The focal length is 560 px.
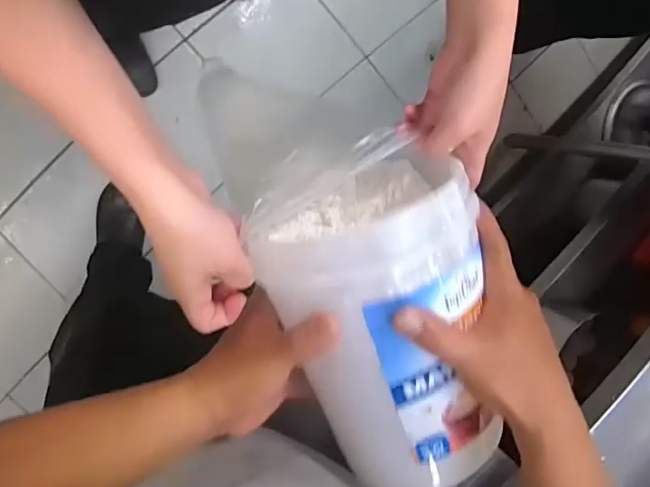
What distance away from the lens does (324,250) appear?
1.080 ft

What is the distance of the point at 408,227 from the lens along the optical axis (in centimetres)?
32.3

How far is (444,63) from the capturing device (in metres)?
0.371

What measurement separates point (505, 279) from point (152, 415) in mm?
257

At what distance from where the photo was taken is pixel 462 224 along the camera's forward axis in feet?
1.130

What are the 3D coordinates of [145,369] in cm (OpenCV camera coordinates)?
(-20.3, 14.2, 59.6)

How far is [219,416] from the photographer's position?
1.214 ft

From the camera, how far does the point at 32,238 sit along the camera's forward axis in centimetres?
118.0

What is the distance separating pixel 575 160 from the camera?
4.216ft

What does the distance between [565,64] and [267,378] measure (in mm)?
1482

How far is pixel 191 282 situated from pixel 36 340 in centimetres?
106.4

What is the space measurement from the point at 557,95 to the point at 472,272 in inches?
53.42

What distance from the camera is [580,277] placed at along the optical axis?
3.158 feet

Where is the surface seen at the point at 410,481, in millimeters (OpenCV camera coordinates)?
(67, 183, 399)

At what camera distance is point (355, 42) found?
50.29 inches

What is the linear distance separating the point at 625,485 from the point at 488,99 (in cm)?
65.6

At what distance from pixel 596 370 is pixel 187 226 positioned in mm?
895

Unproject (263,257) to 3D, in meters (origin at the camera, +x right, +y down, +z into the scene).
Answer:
(-0.040, 0.009, 0.367)
